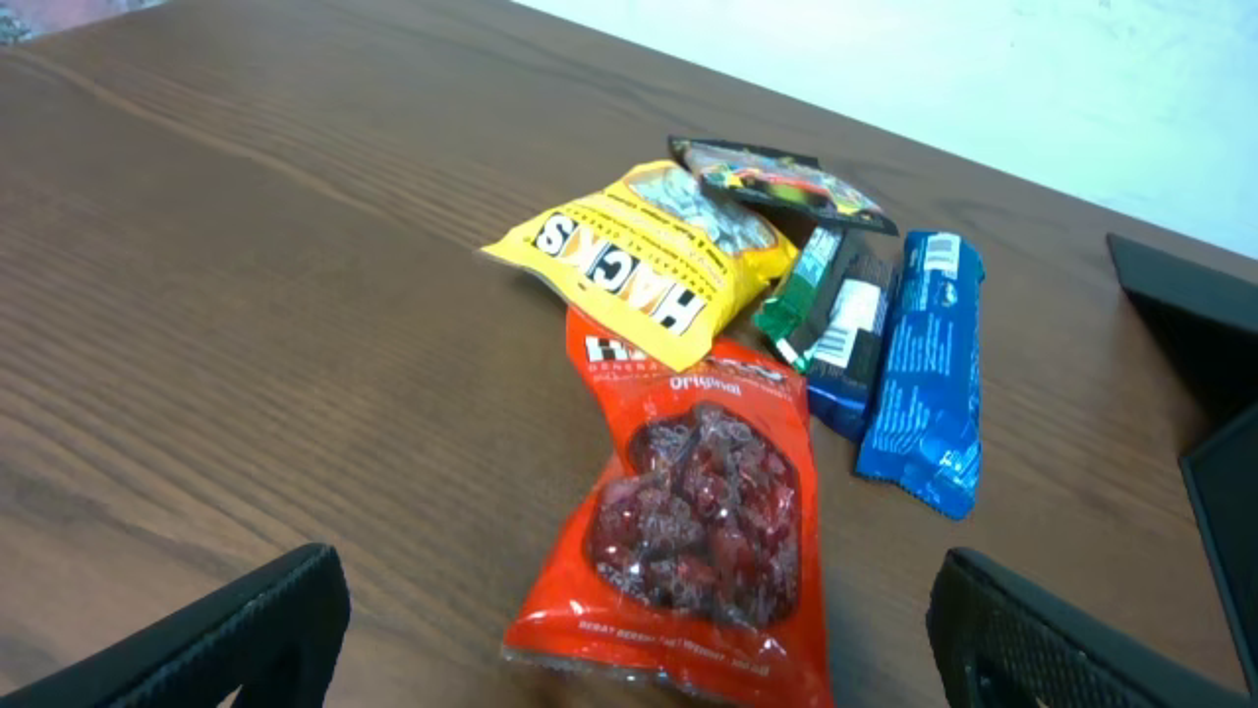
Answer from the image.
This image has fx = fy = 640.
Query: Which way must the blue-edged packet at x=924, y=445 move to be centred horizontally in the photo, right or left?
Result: left
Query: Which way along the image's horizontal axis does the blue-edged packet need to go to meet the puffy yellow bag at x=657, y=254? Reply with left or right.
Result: left
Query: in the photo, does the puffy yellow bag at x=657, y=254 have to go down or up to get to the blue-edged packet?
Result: down
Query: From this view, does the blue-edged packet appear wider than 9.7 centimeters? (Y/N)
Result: N
